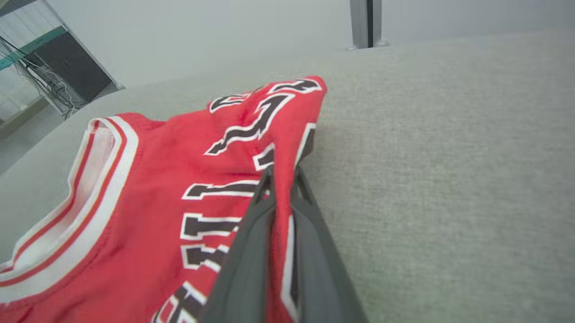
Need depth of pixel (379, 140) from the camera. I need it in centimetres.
16 cm
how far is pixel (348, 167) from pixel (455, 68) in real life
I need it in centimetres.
15 cm
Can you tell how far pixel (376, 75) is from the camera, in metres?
0.22 m
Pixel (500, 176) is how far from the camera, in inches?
5 in
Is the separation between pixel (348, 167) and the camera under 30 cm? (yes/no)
Yes
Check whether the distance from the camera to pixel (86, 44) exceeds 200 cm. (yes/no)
No
